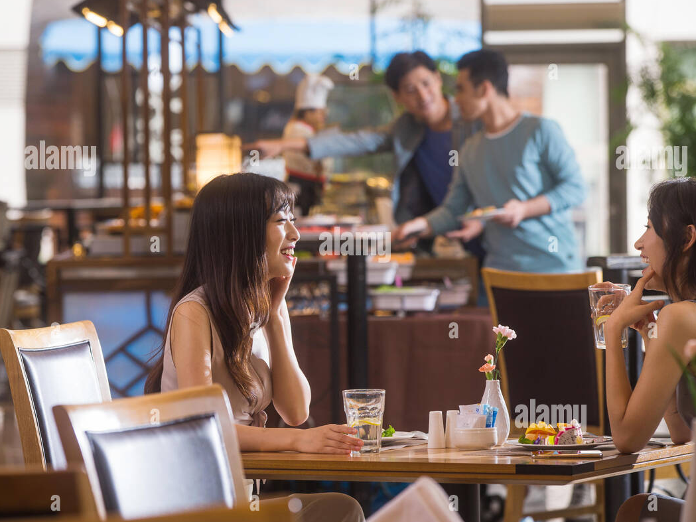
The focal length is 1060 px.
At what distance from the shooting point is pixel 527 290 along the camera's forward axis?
3.71 metres

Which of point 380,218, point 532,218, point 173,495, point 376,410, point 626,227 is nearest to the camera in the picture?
point 173,495

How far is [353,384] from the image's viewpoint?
13.9 ft

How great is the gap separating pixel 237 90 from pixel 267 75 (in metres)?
0.31

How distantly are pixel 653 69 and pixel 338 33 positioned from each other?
2.75m

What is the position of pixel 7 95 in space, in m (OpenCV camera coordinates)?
(-3.23, -1.57, 10.06)

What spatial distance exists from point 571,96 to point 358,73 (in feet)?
5.97

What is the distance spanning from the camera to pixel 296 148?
212 inches

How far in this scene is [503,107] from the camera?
478 centimetres

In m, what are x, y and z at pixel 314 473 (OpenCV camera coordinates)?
(-0.07, 0.43, 2.14)

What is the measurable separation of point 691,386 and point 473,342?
9.27 ft

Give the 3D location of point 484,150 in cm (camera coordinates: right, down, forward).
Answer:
(61, -50, 477)

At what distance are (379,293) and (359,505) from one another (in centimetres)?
209

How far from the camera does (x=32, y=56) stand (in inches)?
397

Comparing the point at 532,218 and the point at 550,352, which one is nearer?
the point at 550,352

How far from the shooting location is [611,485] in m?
3.22

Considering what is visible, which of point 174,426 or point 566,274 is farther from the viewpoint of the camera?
point 566,274

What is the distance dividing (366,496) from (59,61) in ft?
25.3

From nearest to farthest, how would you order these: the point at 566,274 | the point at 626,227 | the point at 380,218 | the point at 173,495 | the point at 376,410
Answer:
the point at 173,495 → the point at 376,410 → the point at 566,274 → the point at 380,218 → the point at 626,227

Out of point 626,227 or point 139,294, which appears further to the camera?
point 626,227

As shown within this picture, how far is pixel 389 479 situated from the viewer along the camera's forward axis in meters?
2.12

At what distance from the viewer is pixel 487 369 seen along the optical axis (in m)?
2.39

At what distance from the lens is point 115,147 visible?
32.8 feet
